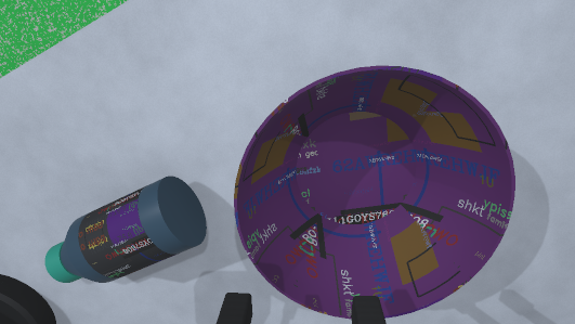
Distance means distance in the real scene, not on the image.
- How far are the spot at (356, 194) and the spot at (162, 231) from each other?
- ~13.0 cm.
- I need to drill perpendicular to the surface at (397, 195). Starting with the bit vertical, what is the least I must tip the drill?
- ~1 degree.
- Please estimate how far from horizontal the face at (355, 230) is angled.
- ~57 degrees.
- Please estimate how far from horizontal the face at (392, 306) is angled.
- ~79 degrees.
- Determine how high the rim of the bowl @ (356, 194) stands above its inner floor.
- ~6.3 cm.
